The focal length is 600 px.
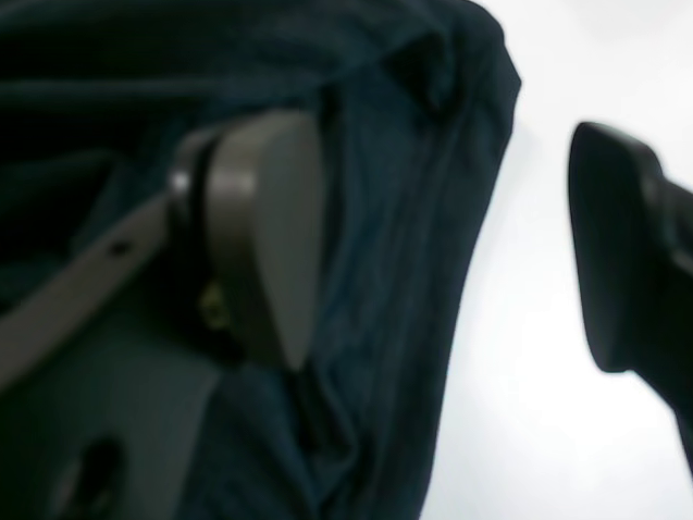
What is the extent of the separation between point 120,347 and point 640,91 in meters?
0.208

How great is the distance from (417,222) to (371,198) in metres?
0.017

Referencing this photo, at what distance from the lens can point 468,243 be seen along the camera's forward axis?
19.4 centimetres

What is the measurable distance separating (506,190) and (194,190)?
143 mm

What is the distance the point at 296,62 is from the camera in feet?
0.526

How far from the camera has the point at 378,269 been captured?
18.8 centimetres

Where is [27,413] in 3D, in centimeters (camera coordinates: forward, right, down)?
(6.4, -3.0, 1.5)

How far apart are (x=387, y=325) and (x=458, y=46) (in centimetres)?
8.8

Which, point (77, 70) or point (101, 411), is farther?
point (77, 70)

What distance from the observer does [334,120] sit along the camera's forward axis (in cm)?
17.8

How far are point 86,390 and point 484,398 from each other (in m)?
0.154

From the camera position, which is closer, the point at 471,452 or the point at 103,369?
the point at 103,369

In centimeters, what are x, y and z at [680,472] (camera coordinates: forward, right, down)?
(22.3, 13.1, 8.4)

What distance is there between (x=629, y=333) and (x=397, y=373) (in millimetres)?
112

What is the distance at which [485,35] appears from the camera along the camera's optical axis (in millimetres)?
166

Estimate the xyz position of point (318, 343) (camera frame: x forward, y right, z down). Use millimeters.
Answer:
(182, -7, 24)

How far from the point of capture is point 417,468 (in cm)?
18.6

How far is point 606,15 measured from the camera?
20.7cm

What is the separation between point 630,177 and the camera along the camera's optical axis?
0.079m

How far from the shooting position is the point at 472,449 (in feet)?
0.660
